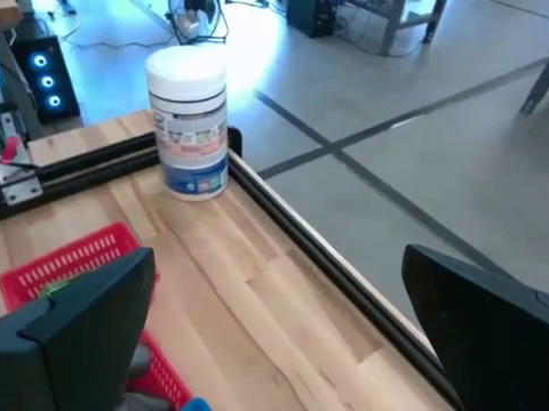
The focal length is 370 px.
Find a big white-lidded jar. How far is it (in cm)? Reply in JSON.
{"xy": [188, 120], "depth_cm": 49.0}
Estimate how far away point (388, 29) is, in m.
3.257
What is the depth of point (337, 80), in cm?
294.6
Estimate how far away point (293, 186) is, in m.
2.028
